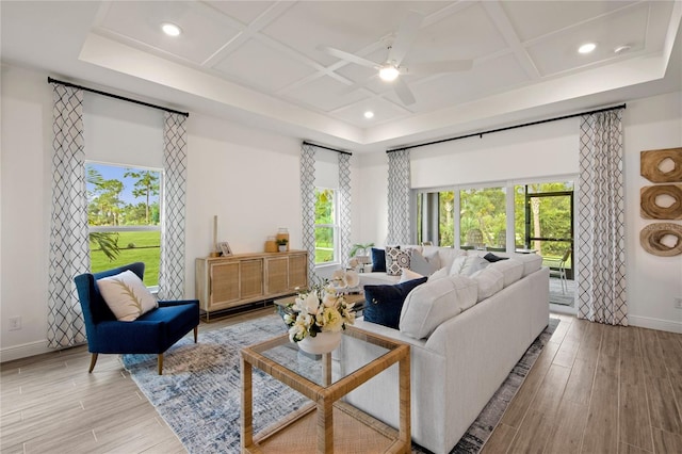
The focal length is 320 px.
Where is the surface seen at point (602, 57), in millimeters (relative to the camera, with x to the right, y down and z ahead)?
(2809, -1825, 3410)

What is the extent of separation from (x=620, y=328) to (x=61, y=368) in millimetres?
5956

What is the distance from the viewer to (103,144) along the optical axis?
3.62 m

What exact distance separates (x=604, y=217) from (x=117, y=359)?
572cm

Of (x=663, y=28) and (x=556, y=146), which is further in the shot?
(x=556, y=146)

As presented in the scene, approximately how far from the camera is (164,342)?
2652 mm

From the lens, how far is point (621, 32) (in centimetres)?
296

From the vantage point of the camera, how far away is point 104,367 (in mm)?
2838

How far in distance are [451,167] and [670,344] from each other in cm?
351

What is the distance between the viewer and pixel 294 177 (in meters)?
5.59

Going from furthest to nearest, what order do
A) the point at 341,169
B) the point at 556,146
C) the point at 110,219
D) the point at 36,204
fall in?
1. the point at 341,169
2. the point at 556,146
3. the point at 110,219
4. the point at 36,204

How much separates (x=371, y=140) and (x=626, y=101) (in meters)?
3.57

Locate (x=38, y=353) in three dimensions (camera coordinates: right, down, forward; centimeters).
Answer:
(-298, 125, 313)

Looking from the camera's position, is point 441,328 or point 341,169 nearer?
point 441,328

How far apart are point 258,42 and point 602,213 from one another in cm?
457

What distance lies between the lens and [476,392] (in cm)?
200

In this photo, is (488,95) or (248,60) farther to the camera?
(488,95)

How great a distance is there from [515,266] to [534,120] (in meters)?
2.78

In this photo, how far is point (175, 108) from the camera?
163 inches

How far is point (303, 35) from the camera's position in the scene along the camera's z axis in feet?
9.97

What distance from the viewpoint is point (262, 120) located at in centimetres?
464

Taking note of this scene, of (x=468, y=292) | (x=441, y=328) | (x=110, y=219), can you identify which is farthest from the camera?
(x=110, y=219)

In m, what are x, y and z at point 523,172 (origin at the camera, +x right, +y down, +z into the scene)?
(2.74, -0.82, 4.77)
